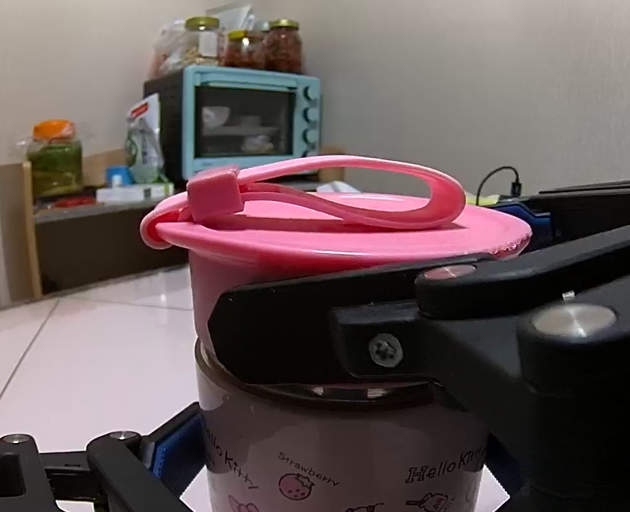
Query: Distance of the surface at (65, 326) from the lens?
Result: 42.3 cm.
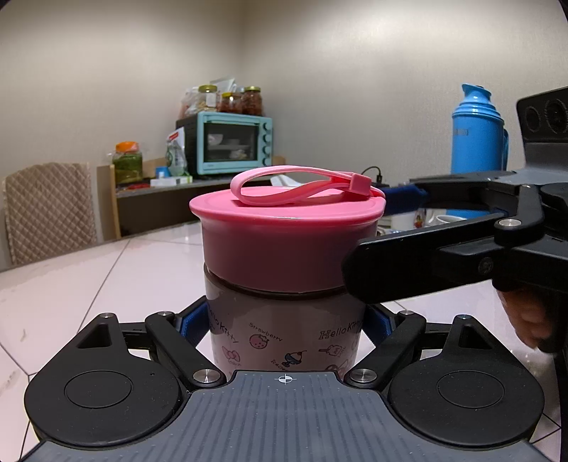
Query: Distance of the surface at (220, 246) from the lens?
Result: 8.8 cm.
